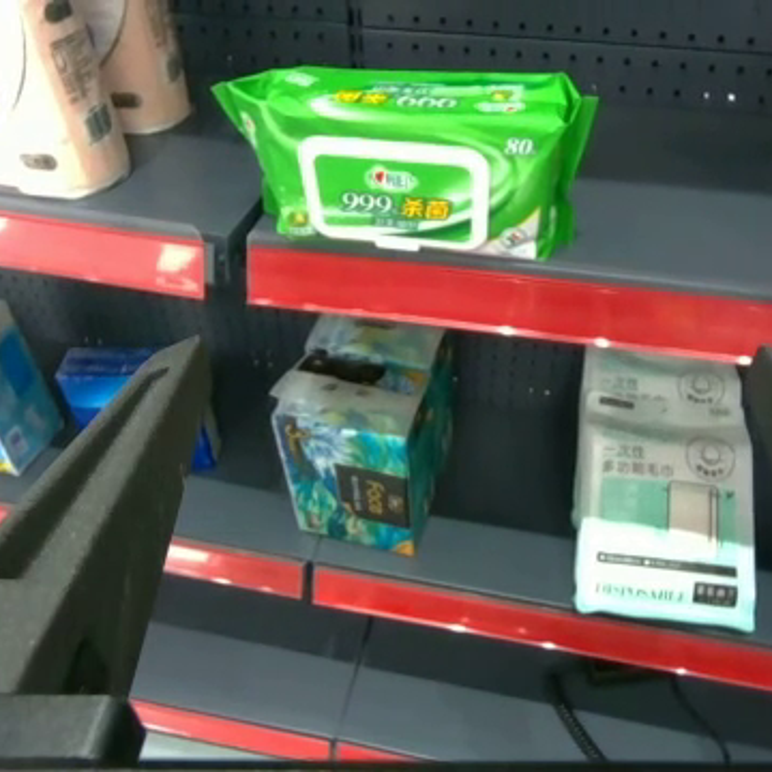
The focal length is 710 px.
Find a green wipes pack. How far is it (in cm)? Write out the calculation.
Position in the image: (404, 164)
Edges: (255, 154), (577, 167)
Span in the image = sqrt((577 - 255)**2 + (167 - 154)**2) = 322 px
Actual span ~ 19.5 cm
Distance = focal length * actual span / span in the image = 710 * 19.5 / 322 = 43.0 cm
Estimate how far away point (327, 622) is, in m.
1.036
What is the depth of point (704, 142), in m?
0.588
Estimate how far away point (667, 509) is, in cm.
69.8
